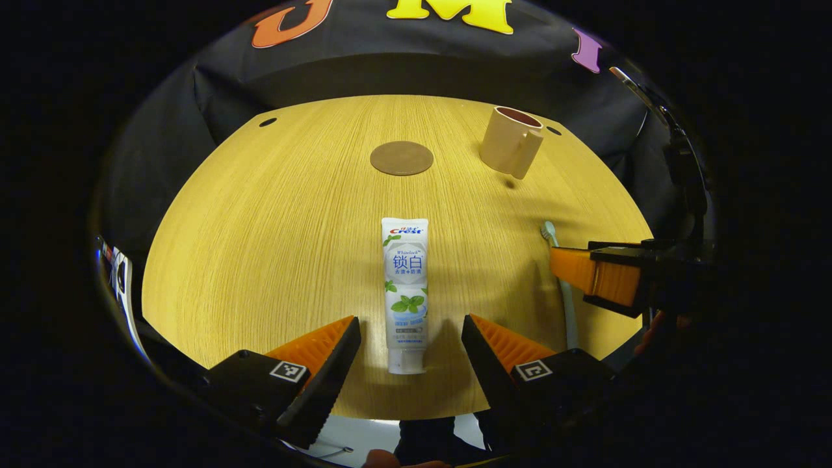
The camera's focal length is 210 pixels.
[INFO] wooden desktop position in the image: (273, 214)
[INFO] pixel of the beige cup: (511, 148)
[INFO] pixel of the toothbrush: (569, 311)
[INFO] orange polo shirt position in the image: No orange polo shirt visible.
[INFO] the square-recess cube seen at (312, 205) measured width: Not found.
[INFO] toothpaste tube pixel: (405, 292)
